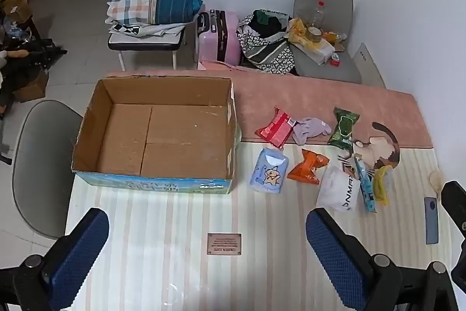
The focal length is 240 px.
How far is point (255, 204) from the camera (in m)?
0.496
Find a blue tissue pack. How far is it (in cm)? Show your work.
Pixel: (270, 171)
Edge pixels: (254, 165), (285, 176)
Size in the image = √((285 - 254)² + (176 - 165)²) = 33 px
True size ≈ 7.3 cm
Depth = focal length · true size / size in the image = 240 · 7.3 / 33 = 53.1 cm
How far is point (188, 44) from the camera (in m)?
1.684
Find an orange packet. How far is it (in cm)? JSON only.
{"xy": [310, 167], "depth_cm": 49.1}
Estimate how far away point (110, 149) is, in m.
0.541
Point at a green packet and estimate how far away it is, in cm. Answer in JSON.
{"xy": [344, 127], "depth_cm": 54.8}
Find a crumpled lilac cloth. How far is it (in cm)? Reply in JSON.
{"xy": [310, 129], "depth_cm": 55.0}
